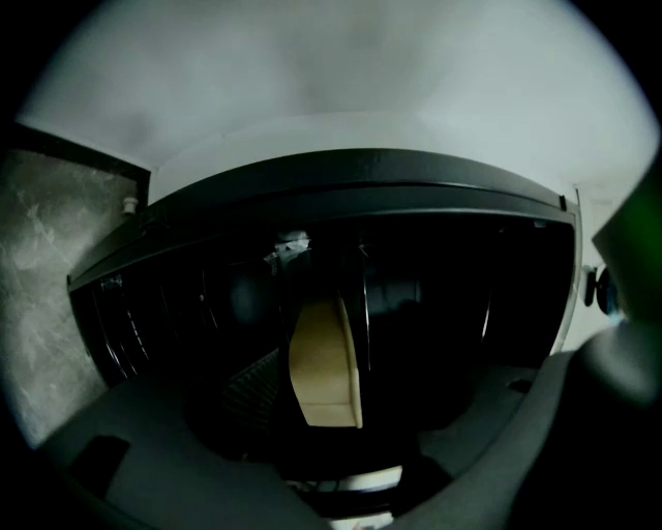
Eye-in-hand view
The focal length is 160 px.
Prompt: Which of the two, the spot at 211,152 or the spot at 311,215, is further from the camera?
Response: the spot at 211,152

Prompt: Measure how far the spot at 450,145 and the spot at 302,127 are from each other.
Response: 452 millimeters

Prompt: What's the camera's distance to the spot at 450,145?
Response: 348 millimeters

